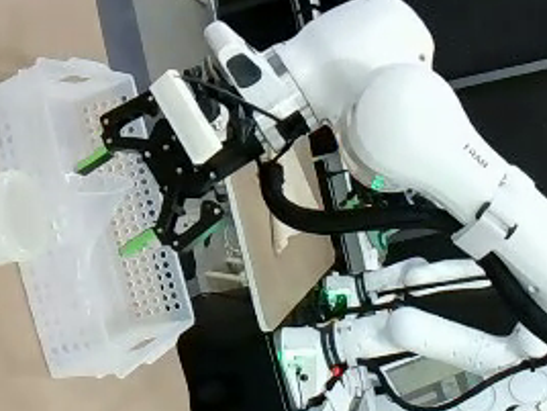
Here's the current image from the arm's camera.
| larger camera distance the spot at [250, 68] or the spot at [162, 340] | the spot at [162, 340] |
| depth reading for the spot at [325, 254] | 2.60 metres |
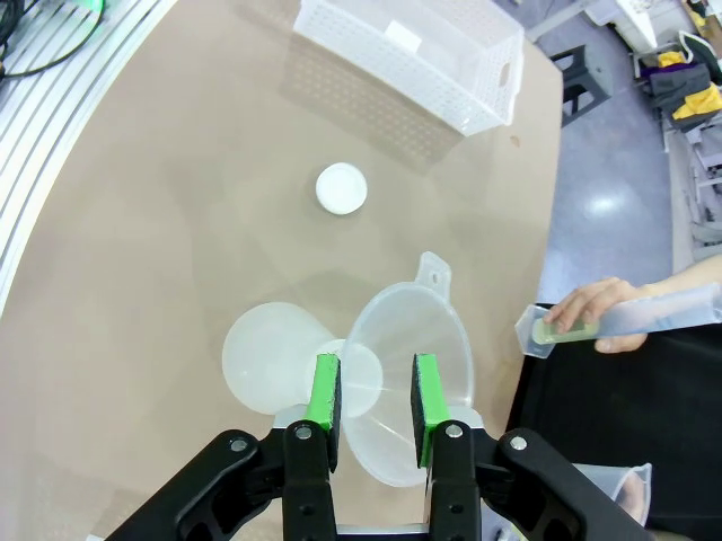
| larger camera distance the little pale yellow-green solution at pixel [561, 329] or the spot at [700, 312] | the little pale yellow-green solution at pixel [561, 329] |
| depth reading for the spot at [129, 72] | 0.33 metres |
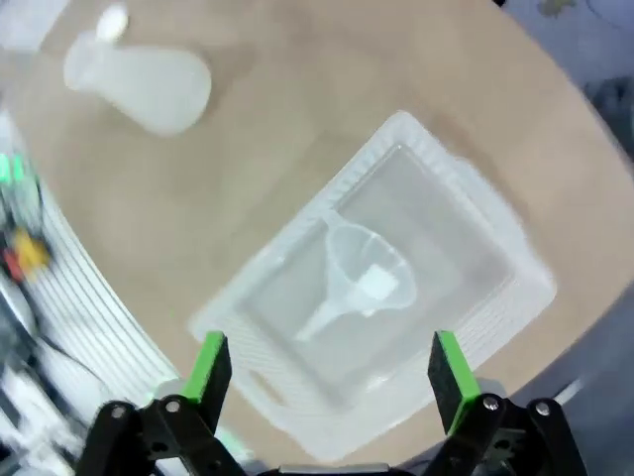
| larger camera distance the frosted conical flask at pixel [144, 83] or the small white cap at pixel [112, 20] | the small white cap |
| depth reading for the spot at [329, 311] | 0.39 metres |
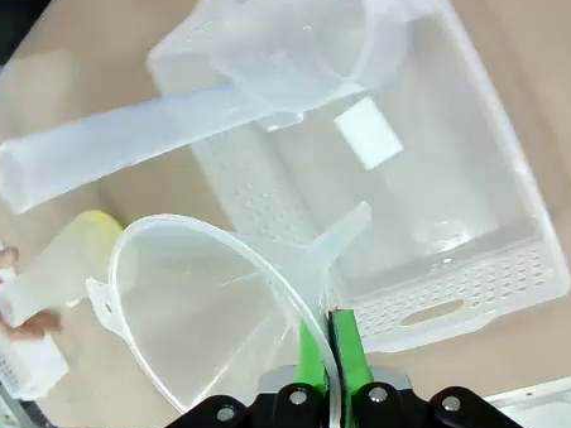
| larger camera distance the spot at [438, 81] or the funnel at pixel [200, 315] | the spot at [438, 81] |
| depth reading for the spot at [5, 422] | 1.59 metres |
